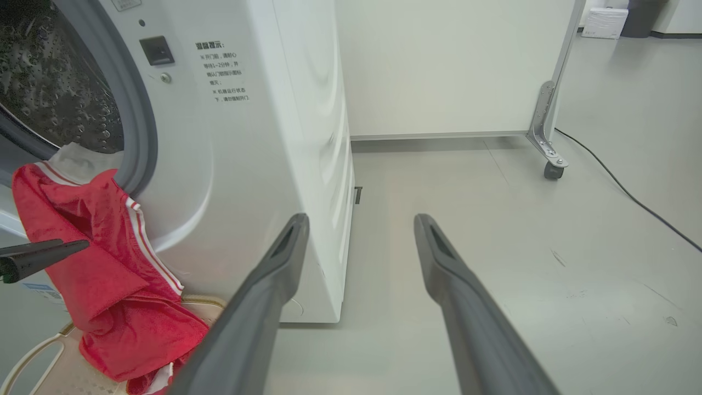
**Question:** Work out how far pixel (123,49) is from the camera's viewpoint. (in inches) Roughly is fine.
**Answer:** Along the camera's viewing axis, pixel (123,49) is 8 inches out.

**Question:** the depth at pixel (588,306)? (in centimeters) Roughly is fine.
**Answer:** The camera is separated from pixel (588,306) by 46 centimeters.

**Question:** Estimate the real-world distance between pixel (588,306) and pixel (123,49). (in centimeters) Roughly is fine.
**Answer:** Pixel (588,306) and pixel (123,49) are 73 centimeters apart.

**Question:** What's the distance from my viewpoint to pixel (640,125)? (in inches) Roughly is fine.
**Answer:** In this image, the depth of pixel (640,125) is roughly 37 inches.

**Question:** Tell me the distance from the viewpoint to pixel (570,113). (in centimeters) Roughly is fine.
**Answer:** Pixel (570,113) appears at a camera distance of 105 centimeters.

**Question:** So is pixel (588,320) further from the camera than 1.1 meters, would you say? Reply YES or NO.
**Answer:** NO

